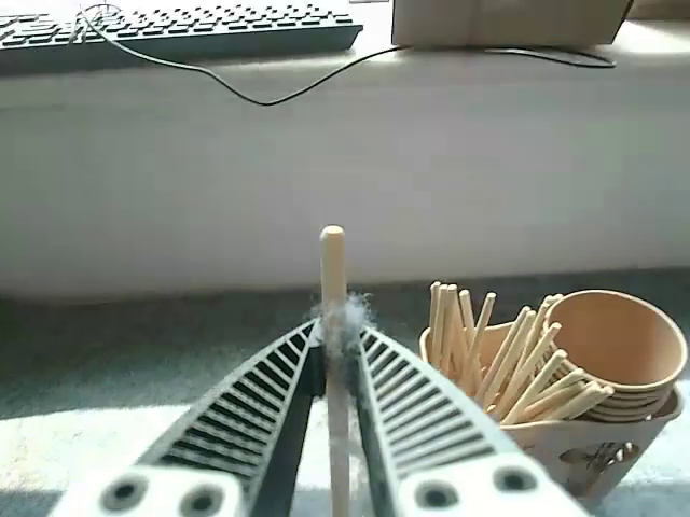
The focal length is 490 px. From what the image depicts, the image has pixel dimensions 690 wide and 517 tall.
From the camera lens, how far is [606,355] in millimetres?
325

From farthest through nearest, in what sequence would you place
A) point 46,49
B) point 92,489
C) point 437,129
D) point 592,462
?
point 437,129, point 46,49, point 592,462, point 92,489

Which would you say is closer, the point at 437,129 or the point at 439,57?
the point at 439,57

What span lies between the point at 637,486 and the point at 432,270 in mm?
291

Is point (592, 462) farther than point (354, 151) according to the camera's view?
No

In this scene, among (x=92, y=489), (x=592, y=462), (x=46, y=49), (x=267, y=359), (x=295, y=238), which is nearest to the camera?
(x=92, y=489)

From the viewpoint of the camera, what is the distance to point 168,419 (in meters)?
0.46

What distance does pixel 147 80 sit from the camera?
0.40 m

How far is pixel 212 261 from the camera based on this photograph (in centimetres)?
57.1

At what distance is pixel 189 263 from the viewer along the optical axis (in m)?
0.57

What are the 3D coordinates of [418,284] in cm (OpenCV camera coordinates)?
(9.1, 3.1, 59.3)

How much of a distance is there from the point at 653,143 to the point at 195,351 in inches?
20.37

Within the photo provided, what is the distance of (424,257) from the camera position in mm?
577

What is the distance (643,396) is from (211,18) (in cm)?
40.8

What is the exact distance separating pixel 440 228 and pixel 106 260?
386mm

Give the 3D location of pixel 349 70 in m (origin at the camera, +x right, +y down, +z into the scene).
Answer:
(0.005, -0.158, 0.408)

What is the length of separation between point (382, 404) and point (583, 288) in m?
0.55

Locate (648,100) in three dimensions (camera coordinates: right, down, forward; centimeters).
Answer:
(28.5, -14.9, 45.6)

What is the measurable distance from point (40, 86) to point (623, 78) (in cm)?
50.5

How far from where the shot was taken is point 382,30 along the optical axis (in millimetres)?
413

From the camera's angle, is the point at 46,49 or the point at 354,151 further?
the point at 354,151

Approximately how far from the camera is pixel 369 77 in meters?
0.41

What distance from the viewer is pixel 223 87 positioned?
0.42 m
